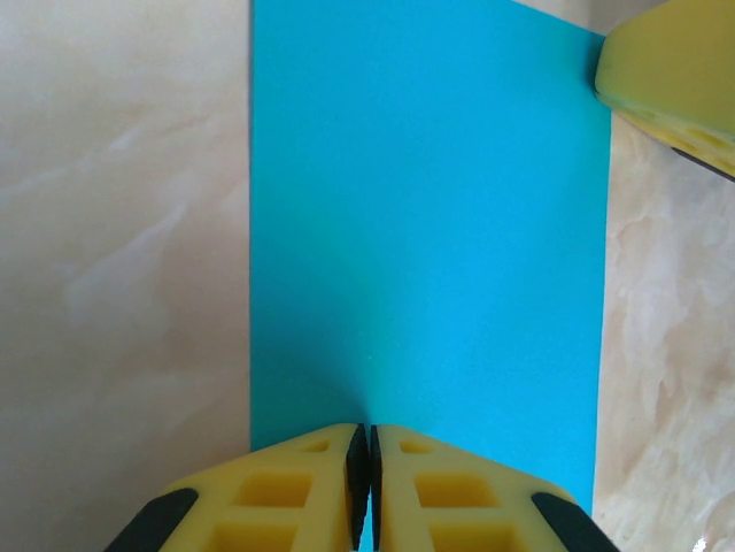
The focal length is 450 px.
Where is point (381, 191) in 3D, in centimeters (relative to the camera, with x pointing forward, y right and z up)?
(8.8, 0.4, 1.7)

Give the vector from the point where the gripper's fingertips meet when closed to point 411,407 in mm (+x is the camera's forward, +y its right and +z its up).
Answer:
(6, 11, 6)

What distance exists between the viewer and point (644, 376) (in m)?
0.152

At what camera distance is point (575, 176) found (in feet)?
0.385

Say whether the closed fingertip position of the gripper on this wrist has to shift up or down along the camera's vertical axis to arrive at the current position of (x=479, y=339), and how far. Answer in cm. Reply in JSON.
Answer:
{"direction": "up", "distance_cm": 2.0}

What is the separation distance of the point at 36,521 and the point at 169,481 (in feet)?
0.060

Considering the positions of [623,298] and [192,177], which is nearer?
[192,177]

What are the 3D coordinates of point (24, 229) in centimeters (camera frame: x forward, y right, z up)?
(6.0, -4.5, 0.7)

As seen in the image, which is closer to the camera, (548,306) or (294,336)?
(294,336)

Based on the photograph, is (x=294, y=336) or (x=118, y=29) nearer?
(x=118, y=29)

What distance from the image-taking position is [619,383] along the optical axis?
144 mm

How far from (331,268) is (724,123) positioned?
0.083 metres

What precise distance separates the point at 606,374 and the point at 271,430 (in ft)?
0.356

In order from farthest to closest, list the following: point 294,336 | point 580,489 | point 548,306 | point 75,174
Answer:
point 580,489, point 548,306, point 294,336, point 75,174

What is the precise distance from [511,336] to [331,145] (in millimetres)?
66

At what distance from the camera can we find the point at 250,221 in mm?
75

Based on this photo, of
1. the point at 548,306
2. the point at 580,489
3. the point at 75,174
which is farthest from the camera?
the point at 580,489

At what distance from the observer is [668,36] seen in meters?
0.097

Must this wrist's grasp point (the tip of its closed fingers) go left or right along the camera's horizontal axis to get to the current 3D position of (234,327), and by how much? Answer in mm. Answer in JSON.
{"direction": "left", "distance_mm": 22}

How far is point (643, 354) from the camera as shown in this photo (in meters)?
0.149

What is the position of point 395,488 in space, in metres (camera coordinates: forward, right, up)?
(0.065, 0.005, -0.030)

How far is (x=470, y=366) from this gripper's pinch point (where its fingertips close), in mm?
32

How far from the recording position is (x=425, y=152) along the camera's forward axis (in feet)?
0.301

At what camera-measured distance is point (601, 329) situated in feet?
0.439

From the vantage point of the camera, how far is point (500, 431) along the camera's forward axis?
116mm
